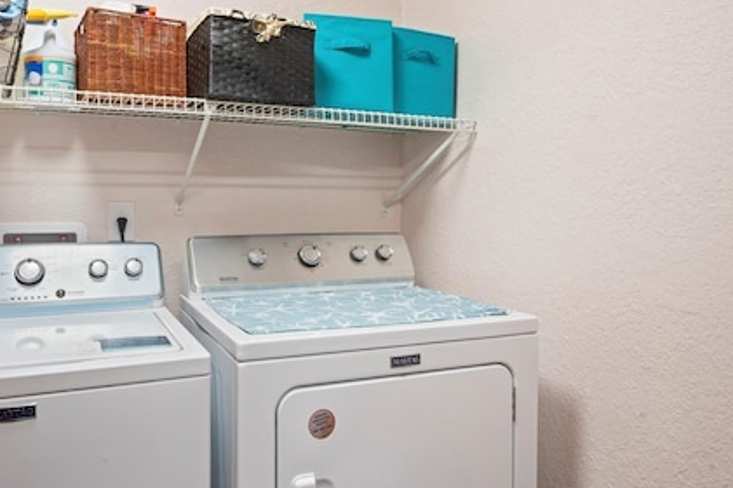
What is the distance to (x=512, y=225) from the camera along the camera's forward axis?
176 cm

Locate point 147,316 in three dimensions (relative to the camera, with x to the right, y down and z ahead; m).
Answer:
(-0.58, 0.19, 1.43)

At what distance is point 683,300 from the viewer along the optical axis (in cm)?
134

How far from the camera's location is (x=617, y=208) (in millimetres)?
1455

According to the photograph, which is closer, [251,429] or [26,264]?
[251,429]

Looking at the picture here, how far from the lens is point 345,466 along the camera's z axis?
1.23 m

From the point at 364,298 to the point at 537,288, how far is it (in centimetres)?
49

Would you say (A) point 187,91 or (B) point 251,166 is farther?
(B) point 251,166

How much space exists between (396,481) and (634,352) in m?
0.64

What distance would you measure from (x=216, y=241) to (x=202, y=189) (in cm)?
28

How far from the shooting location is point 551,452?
1.67 metres

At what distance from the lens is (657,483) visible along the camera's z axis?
4.64 ft

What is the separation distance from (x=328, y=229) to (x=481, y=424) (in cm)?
95

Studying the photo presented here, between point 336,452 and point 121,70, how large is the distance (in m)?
1.08

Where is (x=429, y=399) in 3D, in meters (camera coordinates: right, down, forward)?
(0.13, 0.34, 1.32)

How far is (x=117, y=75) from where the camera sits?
1.38 meters

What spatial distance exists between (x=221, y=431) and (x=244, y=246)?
63cm

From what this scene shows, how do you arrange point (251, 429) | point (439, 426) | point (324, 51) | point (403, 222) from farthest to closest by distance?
point (403, 222) → point (324, 51) → point (439, 426) → point (251, 429)

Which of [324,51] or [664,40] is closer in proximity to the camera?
[664,40]

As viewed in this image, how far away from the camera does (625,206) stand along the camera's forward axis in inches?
56.5

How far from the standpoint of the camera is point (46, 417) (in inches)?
37.6

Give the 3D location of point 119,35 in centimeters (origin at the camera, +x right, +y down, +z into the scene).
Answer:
(-65, -55, 138)

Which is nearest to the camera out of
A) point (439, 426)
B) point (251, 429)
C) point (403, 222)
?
point (251, 429)
